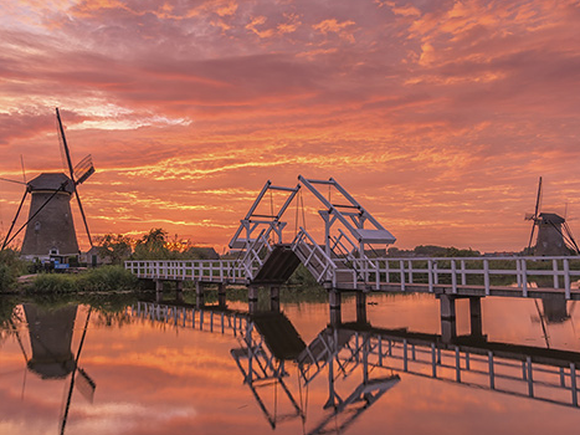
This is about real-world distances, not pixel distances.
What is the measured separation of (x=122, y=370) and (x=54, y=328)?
847cm

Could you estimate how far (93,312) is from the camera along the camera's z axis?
2571 cm

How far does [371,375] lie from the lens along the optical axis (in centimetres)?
1291

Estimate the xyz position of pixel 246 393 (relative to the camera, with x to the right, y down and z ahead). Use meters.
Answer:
(-0.89, 3.55, 11.35)

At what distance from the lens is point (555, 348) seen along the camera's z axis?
53.3ft

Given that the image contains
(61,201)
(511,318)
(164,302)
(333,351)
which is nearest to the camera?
(333,351)

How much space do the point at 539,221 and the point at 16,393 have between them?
56768 mm

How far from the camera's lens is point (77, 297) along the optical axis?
33640 millimetres

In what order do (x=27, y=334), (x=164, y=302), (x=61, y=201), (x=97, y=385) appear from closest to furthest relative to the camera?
(x=97, y=385)
(x=27, y=334)
(x=164, y=302)
(x=61, y=201)

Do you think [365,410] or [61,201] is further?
[61,201]

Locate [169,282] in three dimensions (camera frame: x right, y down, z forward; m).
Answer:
(-8.98, 4.88, 41.23)

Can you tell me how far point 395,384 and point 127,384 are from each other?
18.8ft

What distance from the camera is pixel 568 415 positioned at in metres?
9.91

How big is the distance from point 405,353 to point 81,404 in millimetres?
8258

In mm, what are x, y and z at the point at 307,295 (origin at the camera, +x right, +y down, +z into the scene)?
(998, 4834, 35202)

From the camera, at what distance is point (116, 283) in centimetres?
3823

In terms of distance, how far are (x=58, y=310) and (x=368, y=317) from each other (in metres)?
14.8

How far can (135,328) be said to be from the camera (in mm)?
20586

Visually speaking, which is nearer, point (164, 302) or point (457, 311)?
point (457, 311)

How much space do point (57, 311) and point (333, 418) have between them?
20.3m

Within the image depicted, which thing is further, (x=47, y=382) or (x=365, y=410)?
(x=47, y=382)

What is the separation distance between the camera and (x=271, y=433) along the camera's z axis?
8.85 m

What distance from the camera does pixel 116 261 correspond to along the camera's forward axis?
5257cm
